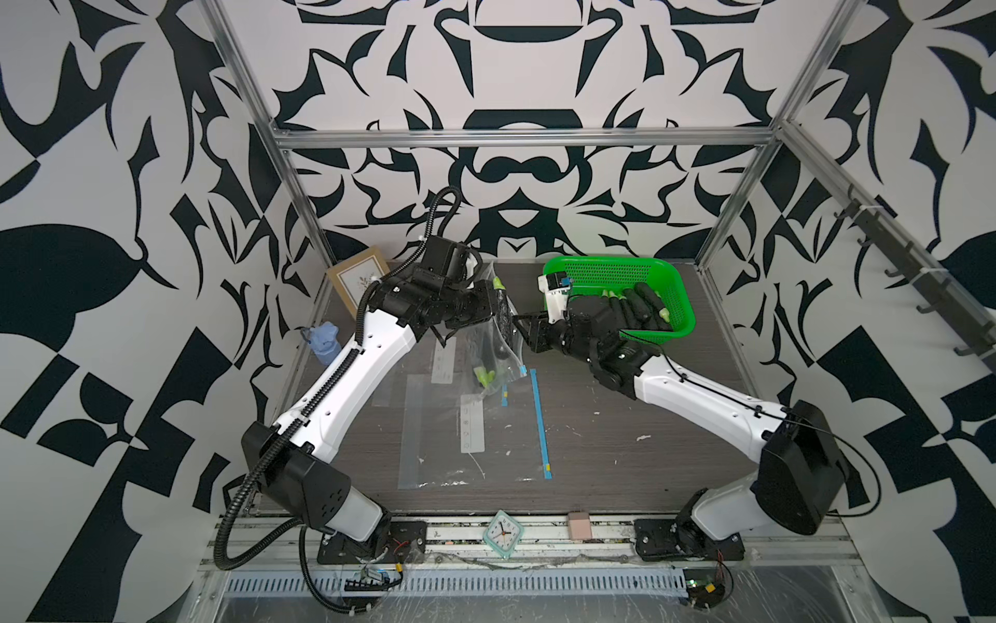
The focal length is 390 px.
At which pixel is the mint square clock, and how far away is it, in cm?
(503, 533), 74.7 cm
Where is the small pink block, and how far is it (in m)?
(579, 527), 0.760 m
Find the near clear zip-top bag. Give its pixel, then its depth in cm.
(455, 429), 89.7 cm
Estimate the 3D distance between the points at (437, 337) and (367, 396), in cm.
15.6
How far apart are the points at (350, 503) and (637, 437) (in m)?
0.619
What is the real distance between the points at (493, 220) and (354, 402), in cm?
80.4
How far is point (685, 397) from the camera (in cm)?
52.4
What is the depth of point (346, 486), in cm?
47.2
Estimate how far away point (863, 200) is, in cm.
70.8
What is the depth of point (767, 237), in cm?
98.6
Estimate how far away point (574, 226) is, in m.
1.176
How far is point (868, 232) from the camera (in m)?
0.692
